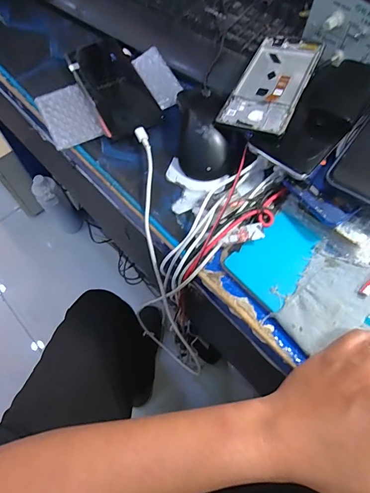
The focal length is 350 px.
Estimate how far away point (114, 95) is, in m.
0.45
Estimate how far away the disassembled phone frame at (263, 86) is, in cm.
39.8
